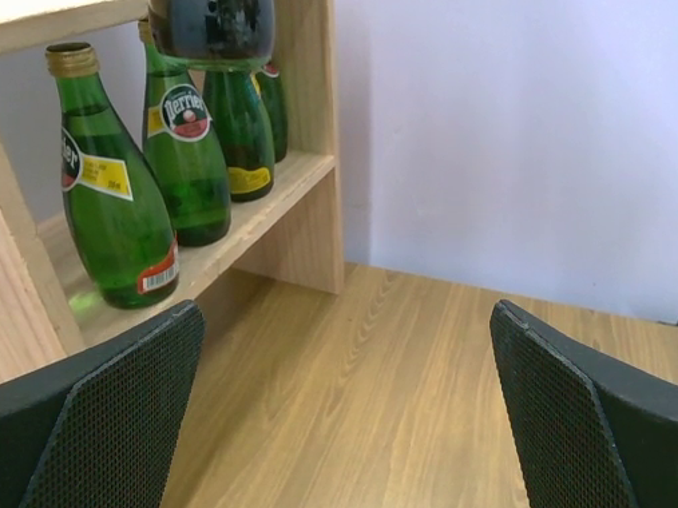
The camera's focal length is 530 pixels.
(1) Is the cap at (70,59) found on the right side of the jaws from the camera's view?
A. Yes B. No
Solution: B. No
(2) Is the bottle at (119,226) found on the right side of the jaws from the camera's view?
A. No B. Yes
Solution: A. No
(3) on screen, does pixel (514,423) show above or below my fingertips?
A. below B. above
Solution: A. below
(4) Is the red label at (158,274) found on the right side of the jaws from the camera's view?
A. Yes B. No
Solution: B. No
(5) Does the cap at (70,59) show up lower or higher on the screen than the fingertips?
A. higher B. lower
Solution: A. higher
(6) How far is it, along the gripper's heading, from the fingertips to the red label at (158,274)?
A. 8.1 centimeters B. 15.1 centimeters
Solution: B. 15.1 centimeters
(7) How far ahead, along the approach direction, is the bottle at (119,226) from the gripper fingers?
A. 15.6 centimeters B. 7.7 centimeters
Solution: A. 15.6 centimeters
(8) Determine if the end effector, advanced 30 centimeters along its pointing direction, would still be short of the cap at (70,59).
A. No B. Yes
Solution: A. No
